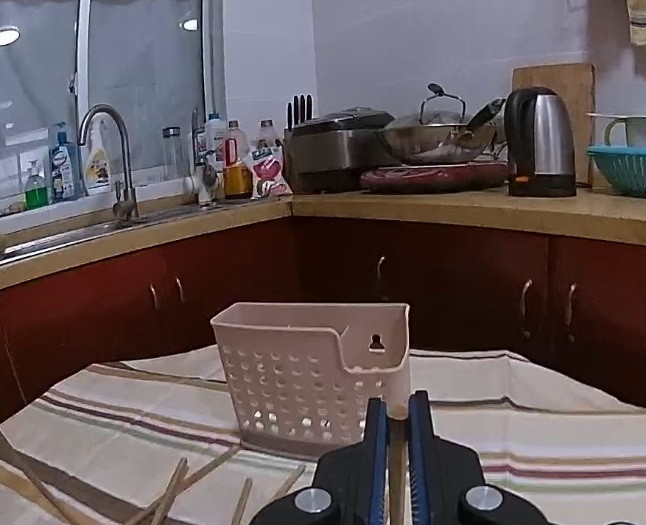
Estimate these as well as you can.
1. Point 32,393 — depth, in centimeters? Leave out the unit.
82.0
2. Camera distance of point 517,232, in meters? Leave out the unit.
0.706
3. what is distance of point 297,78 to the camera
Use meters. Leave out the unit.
1.850
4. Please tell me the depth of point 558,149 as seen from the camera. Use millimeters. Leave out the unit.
797
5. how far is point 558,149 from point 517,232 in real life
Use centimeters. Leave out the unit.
24.6
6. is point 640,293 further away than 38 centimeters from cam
yes
